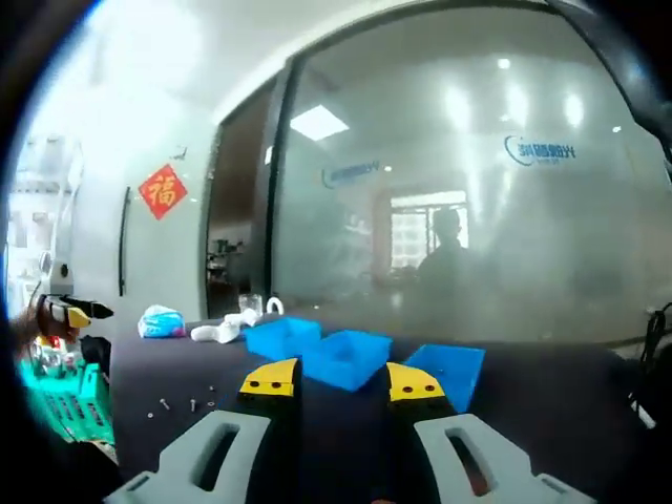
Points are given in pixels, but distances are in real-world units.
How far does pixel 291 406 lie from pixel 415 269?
592 mm

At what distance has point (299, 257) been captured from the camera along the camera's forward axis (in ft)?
2.863

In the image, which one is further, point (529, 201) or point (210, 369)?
point (529, 201)

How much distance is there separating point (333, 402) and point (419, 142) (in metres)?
0.701

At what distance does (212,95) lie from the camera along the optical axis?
1353 mm

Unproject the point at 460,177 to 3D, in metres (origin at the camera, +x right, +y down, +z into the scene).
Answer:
(0.313, -0.227, 0.536)

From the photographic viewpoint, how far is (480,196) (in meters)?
0.508

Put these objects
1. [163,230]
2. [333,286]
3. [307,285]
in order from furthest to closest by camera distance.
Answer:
[163,230], [307,285], [333,286]

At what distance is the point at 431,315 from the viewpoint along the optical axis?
58.9cm

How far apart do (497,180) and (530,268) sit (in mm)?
251

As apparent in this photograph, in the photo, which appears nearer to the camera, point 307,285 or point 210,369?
point 210,369

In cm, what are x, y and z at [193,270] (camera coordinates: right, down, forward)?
(-119.9, 8.7, 142.9)

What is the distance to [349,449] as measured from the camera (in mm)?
180

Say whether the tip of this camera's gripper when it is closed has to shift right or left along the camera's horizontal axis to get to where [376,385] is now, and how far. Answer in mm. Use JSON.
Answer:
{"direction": "right", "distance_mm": 37}

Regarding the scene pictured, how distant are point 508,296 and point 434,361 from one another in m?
0.294

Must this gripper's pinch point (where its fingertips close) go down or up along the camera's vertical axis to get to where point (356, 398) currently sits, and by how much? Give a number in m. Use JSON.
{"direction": "down", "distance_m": 0.158}

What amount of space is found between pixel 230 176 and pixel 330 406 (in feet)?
5.117

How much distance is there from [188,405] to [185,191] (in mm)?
1713

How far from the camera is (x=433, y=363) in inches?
14.28

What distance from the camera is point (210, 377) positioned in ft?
0.976

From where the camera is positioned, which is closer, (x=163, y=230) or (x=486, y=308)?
(x=486, y=308)

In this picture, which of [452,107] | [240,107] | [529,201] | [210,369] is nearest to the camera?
[210,369]

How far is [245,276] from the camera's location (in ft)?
4.038

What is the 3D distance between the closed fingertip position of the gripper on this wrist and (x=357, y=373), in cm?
23.1

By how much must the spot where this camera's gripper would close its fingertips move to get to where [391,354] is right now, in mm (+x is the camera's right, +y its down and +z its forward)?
(87, 163, 344)

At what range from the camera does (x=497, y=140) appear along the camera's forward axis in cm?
46.3

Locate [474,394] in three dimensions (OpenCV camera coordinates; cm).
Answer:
(20.0, 21.4, 26.4)
